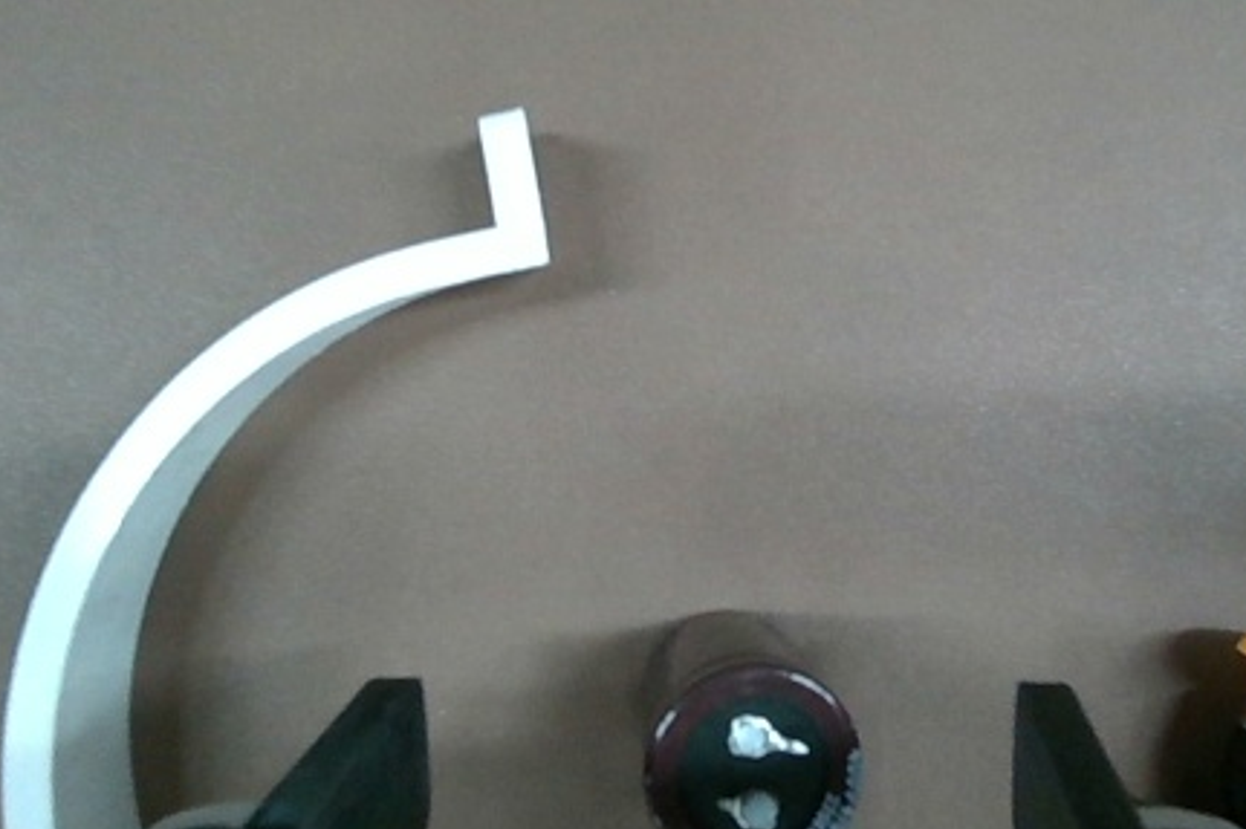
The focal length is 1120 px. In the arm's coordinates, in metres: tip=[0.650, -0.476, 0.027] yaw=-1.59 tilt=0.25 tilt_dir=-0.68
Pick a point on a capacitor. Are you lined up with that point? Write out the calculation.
Capacitor: at (753, 781)
Going straight down, the gripper lands at: (719, 756)
Offset right in the picture ≈ 0.003 m
Offset up in the picture ≈ 0.001 m
Picture right, in the arm's axes = (cos(yaw), sin(yaw)) = (cos(-1.59), sin(-1.59)) = (-0.019, -1.000)
Picture up, in the arm's axes = (-sin(yaw), cos(yaw)) = (1.000, -0.019)
Move = offset right · picture right + offset up · picture up = 0.003 · (-0.019, -1.000) + 0.001 · (1.000, -0.019) = (0.001, -0.003) m
Target = tip + move = (0.650, -0.476) + (0.001, -0.003) = (0.651, -0.479) m
Distance to move = √(0.001² + (-0.003)²) = 0.003 m
Lined up (within 0.02 m)? 0.003 < 0.02, so yes
